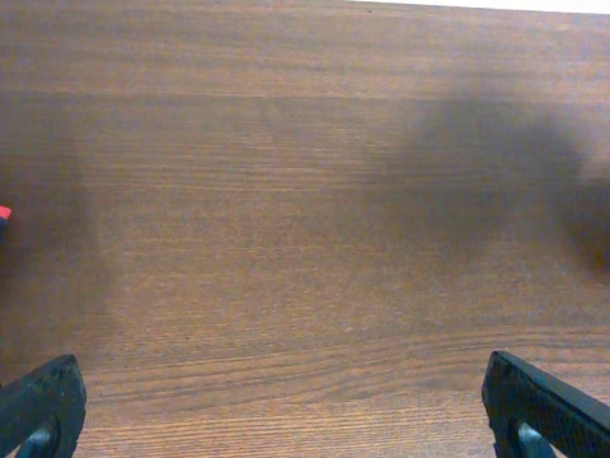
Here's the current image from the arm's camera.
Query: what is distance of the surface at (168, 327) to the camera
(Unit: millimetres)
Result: 293
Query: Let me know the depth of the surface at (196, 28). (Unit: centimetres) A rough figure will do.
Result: 42
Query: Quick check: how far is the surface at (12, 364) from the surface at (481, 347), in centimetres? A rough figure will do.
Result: 34
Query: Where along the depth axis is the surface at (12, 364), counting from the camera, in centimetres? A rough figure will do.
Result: 27
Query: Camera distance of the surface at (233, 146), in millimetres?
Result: 368
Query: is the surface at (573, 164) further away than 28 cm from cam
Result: yes
